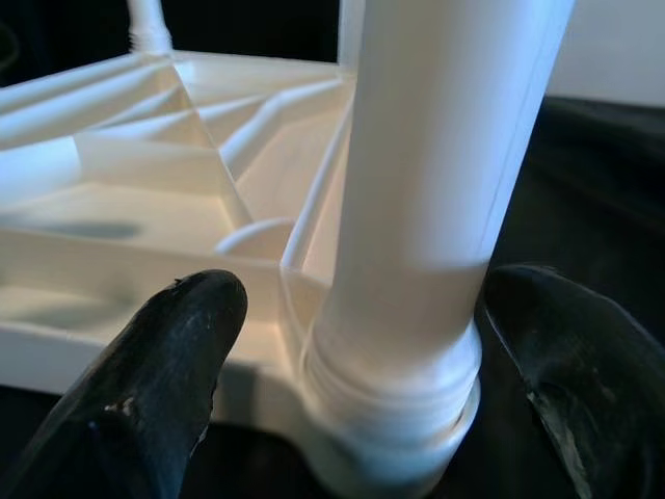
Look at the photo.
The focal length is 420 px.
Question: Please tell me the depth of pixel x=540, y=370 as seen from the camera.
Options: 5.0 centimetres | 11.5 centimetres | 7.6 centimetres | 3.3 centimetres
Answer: 7.6 centimetres

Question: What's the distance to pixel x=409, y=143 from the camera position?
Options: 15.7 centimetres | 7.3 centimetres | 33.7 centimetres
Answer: 7.3 centimetres

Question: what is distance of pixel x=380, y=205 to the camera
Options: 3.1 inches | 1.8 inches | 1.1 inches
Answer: 3.1 inches

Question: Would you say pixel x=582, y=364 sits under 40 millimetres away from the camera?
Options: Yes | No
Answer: No

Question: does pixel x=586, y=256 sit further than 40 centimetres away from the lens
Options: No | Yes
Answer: No

